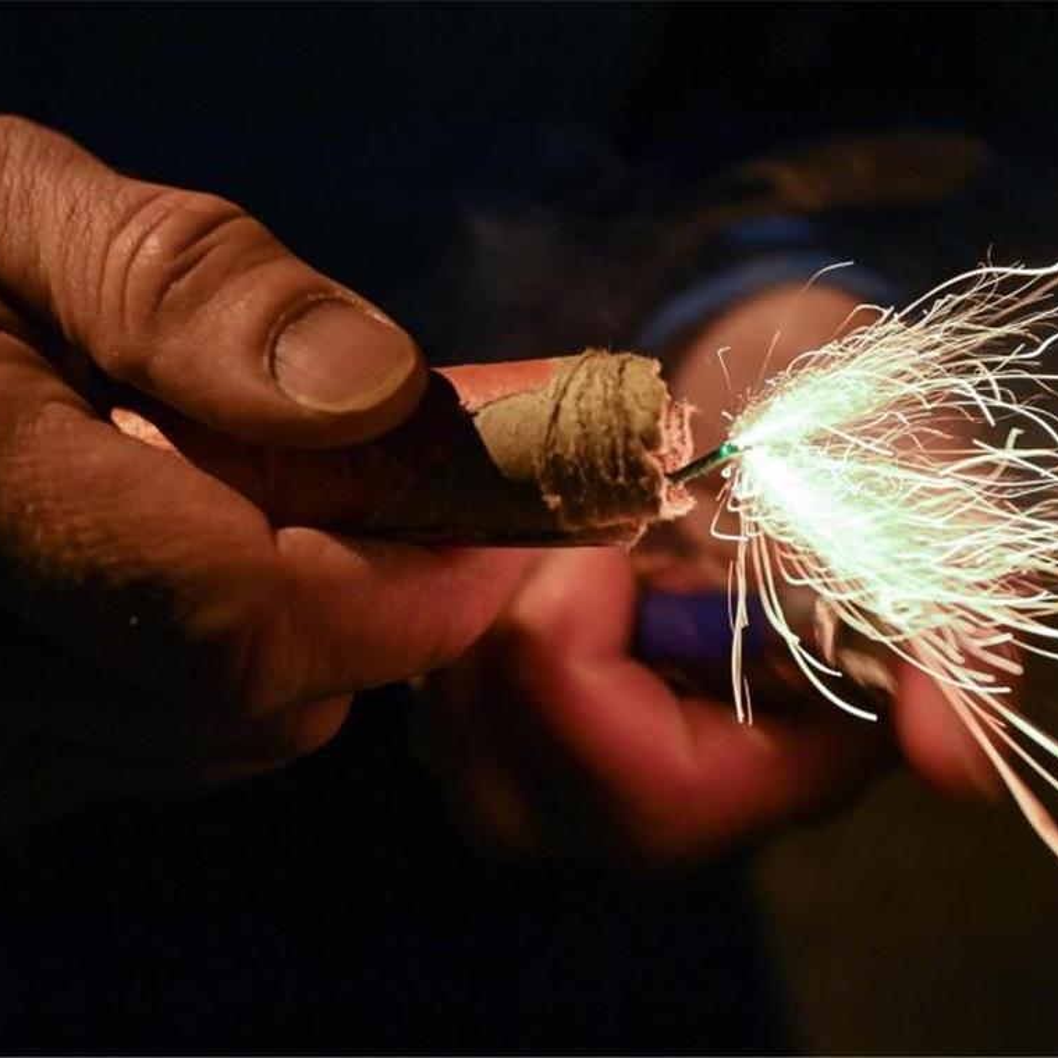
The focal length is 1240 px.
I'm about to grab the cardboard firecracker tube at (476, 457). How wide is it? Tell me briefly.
Something like 2.1 centimeters.

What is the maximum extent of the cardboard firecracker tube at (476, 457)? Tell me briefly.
Around 6.8 centimeters long.

